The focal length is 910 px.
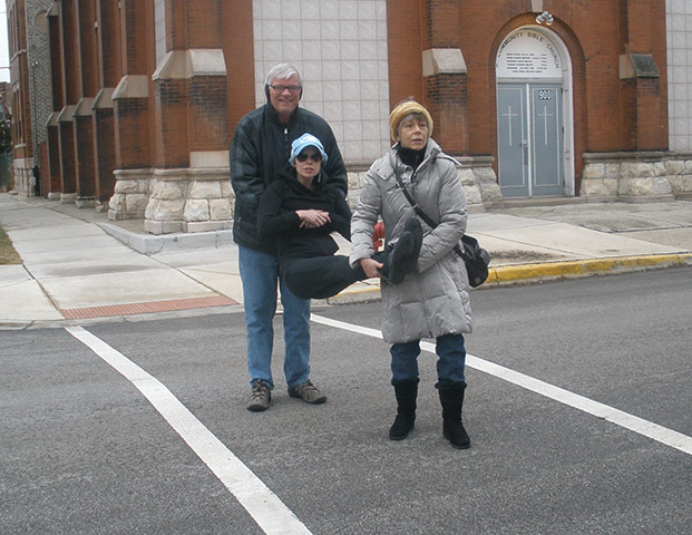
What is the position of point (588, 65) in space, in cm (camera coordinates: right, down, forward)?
(534, -445, 2006)

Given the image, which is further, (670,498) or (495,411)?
(495,411)

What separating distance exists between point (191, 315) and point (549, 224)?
8121 mm

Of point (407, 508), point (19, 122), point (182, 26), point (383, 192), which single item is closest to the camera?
point (407, 508)

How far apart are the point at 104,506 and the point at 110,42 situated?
20.8m

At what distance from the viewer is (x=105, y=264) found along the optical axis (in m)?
14.6

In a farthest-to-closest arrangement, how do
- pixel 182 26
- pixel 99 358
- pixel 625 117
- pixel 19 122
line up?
pixel 19 122
pixel 625 117
pixel 182 26
pixel 99 358

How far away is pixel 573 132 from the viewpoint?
66.5 feet

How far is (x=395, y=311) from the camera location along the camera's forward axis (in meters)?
5.16

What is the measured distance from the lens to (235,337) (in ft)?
28.9

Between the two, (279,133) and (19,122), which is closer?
(279,133)

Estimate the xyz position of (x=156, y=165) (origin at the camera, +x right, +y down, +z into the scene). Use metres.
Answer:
(-3.79, -2.04, 18.27)

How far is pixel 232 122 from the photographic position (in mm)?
17531

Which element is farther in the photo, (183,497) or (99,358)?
(99,358)

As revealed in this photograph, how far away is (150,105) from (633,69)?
34.8ft

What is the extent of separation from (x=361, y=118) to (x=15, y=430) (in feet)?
44.4

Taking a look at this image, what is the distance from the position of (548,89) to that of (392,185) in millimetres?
15890

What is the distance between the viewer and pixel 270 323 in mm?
6238

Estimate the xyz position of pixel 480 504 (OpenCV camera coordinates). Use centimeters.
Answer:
(63, 111, 427)

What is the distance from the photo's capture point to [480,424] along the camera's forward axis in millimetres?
5535

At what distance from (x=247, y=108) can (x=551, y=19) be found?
6913mm

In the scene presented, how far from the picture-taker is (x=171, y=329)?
9391 mm

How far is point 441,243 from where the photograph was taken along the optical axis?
16.6 feet
